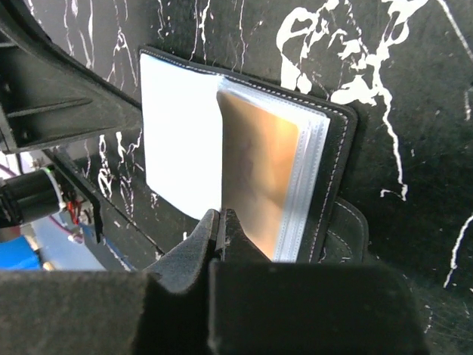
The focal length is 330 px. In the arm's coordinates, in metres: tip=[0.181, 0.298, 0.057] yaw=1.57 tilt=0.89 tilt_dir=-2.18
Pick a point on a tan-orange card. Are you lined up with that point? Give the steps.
Tan-orange card: at (259, 135)
Where the gripper would land, going straight down: (269, 191)
Offset right in the image ≈ -0.007 m
Offset up in the image ≈ 0.029 m
Image right, in the arm's axes = (cos(yaw), sin(yaw)) = (cos(1.57), sin(1.57)) = (0.001, 1.000)
Image up, in the arm's axes = (-sin(yaw), cos(yaw)) = (-1.000, 0.001)
Move = offset right × image right + offset up × image up = -0.007 × (0.001, 1.000) + 0.029 × (-1.000, 0.001) = (-0.029, -0.007) m
New position = tip + move = (0.181, 0.298) + (-0.029, -0.007) = (0.152, 0.291) m
Length of the move = √((-0.029)² + (-0.007)²) = 0.030 m
Lined up (within 0.02 m)? 0.030 ≥ 0.02, so no
